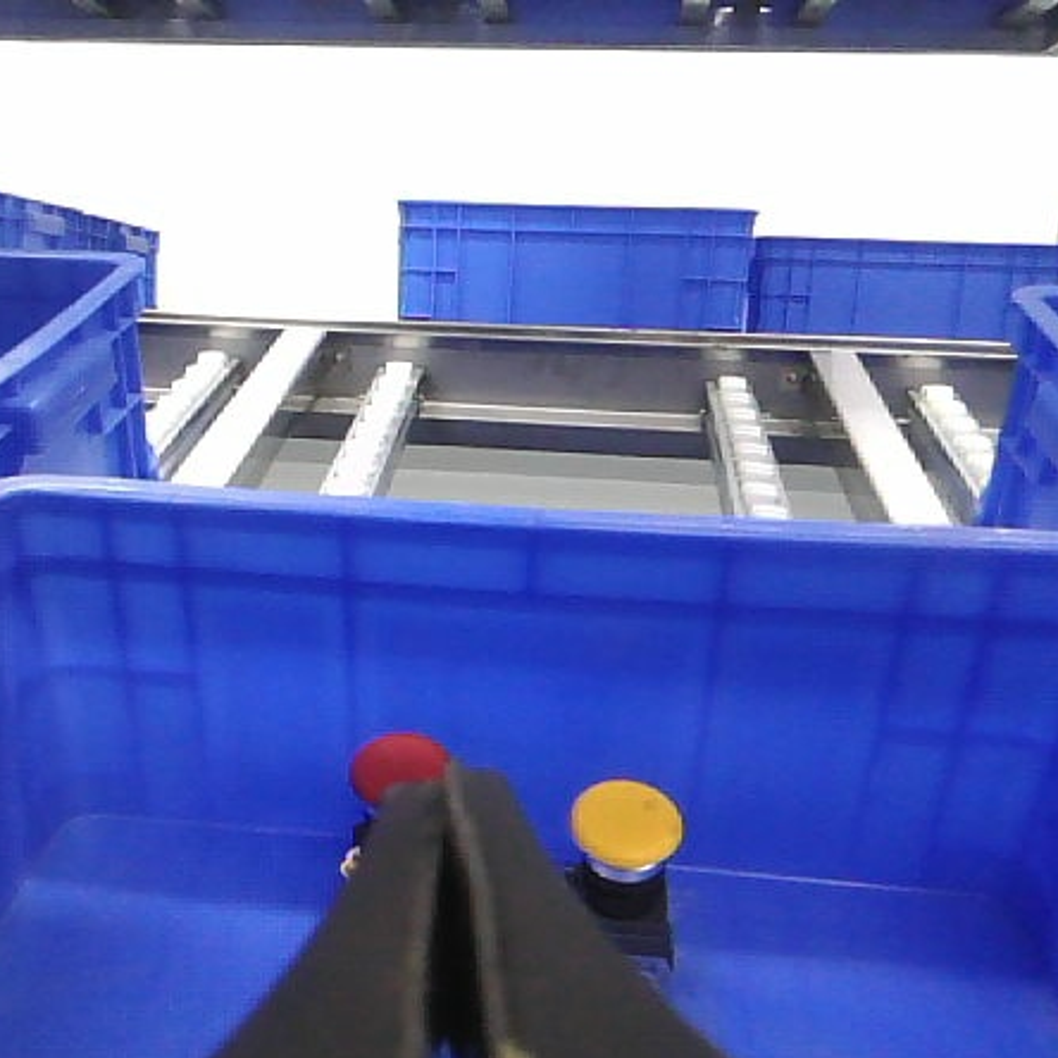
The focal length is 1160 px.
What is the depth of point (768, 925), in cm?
45.3
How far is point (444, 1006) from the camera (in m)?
0.094
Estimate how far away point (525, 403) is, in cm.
109.2
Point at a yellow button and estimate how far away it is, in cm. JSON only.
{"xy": [625, 823], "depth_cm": 39.8}
